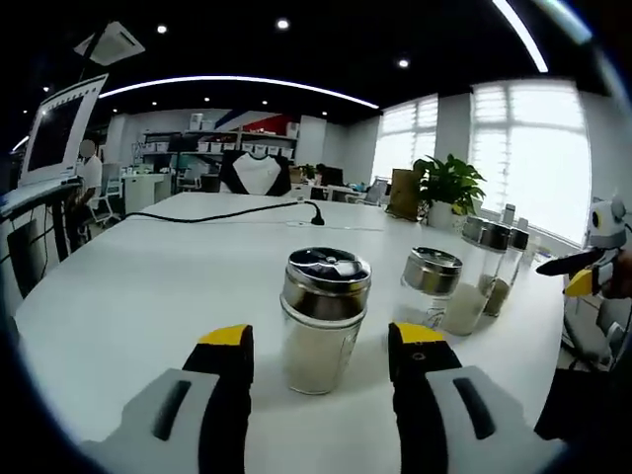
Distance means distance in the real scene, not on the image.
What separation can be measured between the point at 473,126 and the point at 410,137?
4.462ft

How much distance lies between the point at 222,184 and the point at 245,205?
51.1 cm

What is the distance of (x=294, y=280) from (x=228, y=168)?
121.4 centimetres

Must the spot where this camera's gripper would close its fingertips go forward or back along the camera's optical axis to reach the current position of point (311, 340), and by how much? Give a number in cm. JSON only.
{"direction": "back", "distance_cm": 3.1}

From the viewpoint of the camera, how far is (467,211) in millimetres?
857

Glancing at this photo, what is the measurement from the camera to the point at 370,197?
2.854 m

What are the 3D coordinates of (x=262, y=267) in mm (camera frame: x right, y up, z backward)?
(-84, -45, -276)

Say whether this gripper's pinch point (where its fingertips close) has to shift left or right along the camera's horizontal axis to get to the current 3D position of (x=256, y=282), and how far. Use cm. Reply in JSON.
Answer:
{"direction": "left", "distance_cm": 7.6}

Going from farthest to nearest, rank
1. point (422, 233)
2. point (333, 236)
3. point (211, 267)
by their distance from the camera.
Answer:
1. point (422, 233)
2. point (333, 236)
3. point (211, 267)

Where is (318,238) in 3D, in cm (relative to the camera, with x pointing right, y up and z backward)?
(-1.0, -0.8, -44.2)

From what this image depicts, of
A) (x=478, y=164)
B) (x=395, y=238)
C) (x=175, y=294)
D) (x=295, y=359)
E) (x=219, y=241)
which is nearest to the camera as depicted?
(x=295, y=359)

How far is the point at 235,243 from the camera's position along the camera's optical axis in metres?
0.342

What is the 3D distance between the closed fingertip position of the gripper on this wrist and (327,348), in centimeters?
3.1

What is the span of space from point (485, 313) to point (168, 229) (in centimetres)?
57.5

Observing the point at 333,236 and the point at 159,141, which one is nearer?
the point at 333,236

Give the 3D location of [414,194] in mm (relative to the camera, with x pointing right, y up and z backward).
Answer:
(437, 195, -912)

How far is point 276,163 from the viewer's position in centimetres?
127.7

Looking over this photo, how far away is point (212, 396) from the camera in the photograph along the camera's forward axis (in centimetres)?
4.0

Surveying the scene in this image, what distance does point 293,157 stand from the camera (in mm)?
4811

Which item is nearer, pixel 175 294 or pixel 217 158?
pixel 175 294

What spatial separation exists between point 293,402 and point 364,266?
0.096 metres

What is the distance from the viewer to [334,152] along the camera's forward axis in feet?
17.274

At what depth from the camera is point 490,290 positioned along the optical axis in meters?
0.152

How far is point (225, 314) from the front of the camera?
0.166 meters

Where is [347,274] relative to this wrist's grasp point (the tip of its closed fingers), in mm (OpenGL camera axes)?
(13, 33, 33)

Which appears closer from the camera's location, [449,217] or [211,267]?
[211,267]

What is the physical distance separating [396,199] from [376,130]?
3.831m
